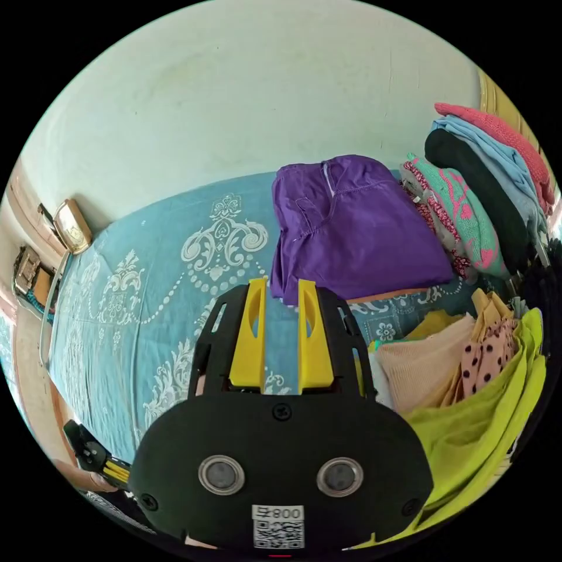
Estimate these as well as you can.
By my estimate, the surface at x=278, y=226 is 37 cm from the camera.
As the crow flies, the surface at x=290, y=321 to the surface at x=159, y=208 is 63 cm.
Between the surface at x=290, y=321 and the surface at x=159, y=208, the one that comes first in depth is the surface at x=290, y=321.
